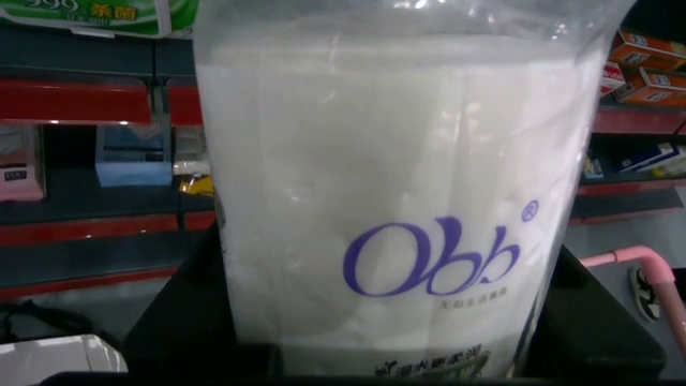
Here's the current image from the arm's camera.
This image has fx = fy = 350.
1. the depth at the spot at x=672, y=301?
20.0 inches
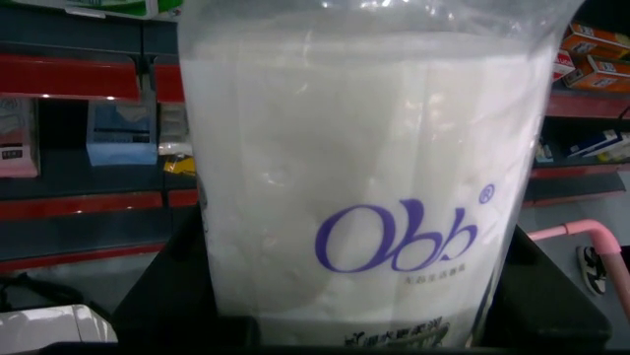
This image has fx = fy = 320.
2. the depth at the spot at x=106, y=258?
39.4 inches
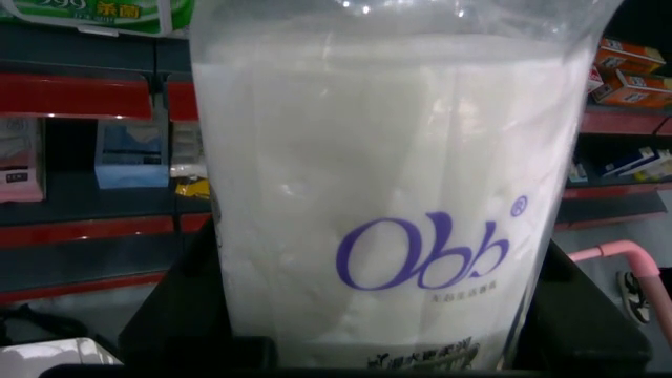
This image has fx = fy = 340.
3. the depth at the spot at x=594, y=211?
63.1 inches
